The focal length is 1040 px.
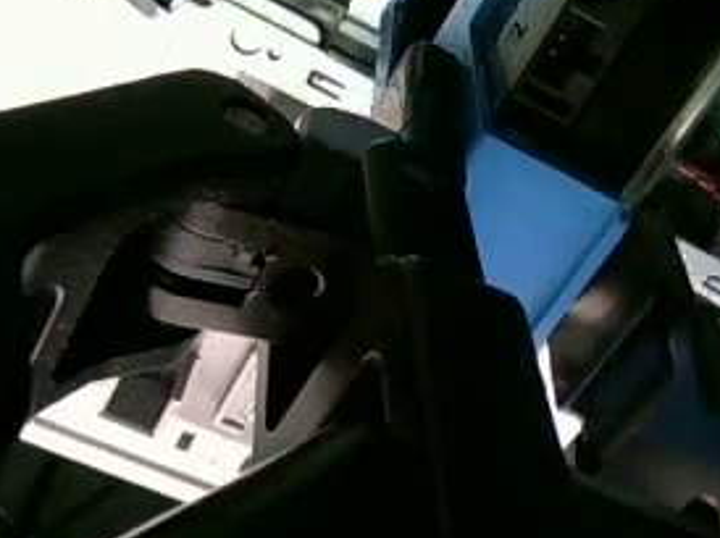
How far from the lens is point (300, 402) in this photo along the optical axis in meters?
0.106

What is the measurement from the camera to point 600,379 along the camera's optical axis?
131 millimetres

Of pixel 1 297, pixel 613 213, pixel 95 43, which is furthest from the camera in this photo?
pixel 95 43

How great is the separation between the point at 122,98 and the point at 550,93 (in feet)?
0.195

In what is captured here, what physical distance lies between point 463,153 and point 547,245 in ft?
0.071

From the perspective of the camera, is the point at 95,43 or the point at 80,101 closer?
the point at 80,101

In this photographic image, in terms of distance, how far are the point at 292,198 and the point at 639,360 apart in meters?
0.048

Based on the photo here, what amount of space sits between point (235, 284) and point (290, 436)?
0.017 m

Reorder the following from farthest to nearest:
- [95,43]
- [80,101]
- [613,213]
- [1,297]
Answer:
[95,43]
[613,213]
[80,101]
[1,297]

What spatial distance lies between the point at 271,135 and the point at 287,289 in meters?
0.016

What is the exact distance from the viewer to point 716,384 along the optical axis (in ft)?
0.363

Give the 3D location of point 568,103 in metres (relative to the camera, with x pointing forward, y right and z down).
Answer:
(0.137, 0.028, -0.022)

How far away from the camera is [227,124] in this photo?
107 millimetres

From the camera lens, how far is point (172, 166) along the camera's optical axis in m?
0.098

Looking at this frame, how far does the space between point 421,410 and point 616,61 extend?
0.070m

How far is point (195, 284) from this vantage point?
10.8 cm

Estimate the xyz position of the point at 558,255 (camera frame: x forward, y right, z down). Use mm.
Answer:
(139, 27, -2)

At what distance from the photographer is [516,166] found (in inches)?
5.28

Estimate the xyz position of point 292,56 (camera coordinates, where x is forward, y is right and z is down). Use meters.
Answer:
(0.310, -0.020, -0.063)

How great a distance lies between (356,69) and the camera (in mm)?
314

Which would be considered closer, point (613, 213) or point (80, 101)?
point (80, 101)

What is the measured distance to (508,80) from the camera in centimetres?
13.9
